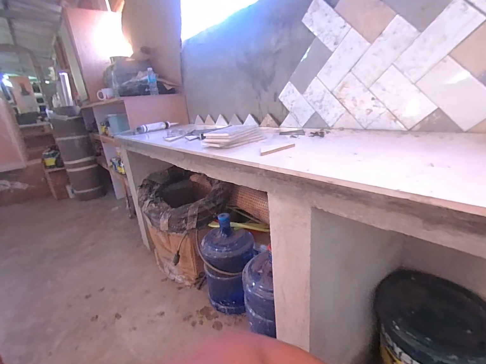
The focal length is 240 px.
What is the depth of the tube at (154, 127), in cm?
161.6
